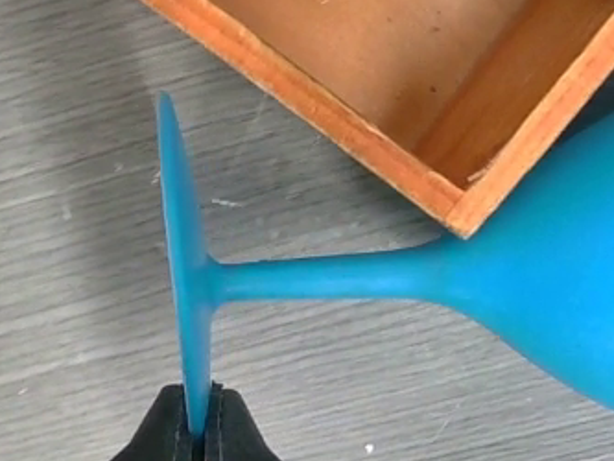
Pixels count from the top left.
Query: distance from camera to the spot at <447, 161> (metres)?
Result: It's 0.154 m away.
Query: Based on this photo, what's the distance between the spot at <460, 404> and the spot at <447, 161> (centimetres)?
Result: They're about 8.0 cm apart.
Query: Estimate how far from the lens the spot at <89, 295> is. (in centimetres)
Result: I'd estimate 18.2 cm.
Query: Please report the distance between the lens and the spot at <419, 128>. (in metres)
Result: Approximately 0.178 m.
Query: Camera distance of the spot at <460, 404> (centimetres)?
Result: It's about 20.2 cm away.
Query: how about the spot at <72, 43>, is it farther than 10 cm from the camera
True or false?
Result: True.
